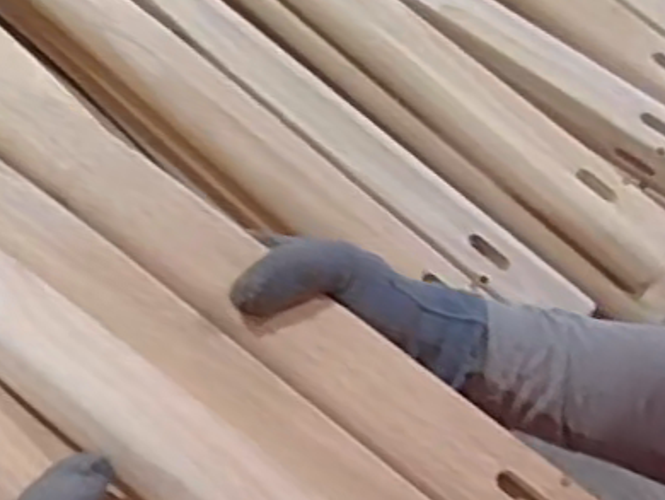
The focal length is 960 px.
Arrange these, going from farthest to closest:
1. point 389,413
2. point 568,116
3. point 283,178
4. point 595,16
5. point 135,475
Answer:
point 595,16
point 568,116
point 283,178
point 389,413
point 135,475

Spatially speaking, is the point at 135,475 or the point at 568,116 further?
the point at 568,116

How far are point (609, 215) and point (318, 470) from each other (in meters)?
0.28

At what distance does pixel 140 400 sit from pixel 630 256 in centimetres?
33.7

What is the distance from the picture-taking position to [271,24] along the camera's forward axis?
700mm

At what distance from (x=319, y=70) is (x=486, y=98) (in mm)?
119

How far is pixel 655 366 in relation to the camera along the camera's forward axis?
46.5 centimetres

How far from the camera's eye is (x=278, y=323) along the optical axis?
448 mm

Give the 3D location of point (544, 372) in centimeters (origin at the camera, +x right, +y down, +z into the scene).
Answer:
(9.7, 5.7, 47.1)

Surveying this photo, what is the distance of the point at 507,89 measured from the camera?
650mm

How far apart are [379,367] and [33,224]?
0.18 m

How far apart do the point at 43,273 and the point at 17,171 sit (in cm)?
6.1

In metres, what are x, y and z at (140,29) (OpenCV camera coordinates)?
(-0.126, -0.146, 0.627)

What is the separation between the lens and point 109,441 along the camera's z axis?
0.39 m

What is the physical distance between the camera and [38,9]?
649 mm

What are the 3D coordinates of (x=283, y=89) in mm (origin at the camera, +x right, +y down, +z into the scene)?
(-31, -102, 618)

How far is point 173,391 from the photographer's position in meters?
0.42

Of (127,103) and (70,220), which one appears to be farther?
(127,103)

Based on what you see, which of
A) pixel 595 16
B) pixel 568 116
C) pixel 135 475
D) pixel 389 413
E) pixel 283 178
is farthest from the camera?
pixel 595 16

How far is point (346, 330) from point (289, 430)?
5.4 centimetres

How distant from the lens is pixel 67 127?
0.47 m

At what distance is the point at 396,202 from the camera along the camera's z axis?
1.928ft

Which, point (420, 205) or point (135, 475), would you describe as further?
point (420, 205)
